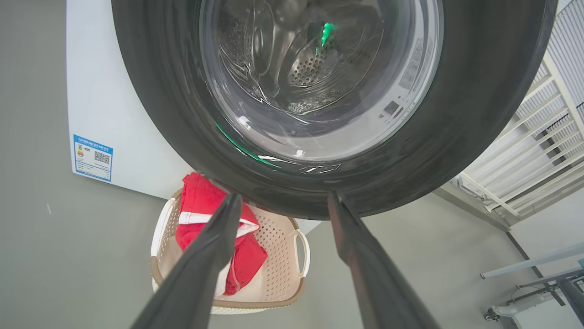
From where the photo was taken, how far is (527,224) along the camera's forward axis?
1836 millimetres

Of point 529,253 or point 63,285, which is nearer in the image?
point 63,285

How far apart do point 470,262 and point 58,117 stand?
6.515 ft

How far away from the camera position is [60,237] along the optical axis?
1.207 feet

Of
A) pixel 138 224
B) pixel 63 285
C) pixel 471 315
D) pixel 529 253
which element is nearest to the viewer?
pixel 63 285

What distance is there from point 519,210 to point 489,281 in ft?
3.58

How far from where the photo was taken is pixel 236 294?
0.50 m

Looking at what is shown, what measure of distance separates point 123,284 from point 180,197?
0.610 feet

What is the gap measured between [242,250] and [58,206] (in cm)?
35.9

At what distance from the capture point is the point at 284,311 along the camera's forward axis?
0.58 metres

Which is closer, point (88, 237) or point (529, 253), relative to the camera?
point (88, 237)

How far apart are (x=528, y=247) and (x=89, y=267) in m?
2.80

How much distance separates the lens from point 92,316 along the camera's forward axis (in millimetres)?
340

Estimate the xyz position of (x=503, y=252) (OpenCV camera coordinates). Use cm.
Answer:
(169.1, 62.5, 169.3)

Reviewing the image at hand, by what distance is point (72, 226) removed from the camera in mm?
388

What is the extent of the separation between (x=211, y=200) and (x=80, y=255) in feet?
0.80

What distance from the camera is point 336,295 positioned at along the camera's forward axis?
733mm

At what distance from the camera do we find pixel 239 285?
1.581 ft

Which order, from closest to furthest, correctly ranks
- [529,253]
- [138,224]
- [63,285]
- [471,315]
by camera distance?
1. [63,285]
2. [138,224]
3. [471,315]
4. [529,253]

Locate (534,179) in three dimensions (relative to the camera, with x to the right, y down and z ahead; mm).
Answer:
(2047, 47, 1775)

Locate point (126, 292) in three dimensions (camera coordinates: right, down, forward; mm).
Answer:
(-307, 216, 389)

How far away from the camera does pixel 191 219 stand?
0.42 m

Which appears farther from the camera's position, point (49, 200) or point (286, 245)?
point (286, 245)
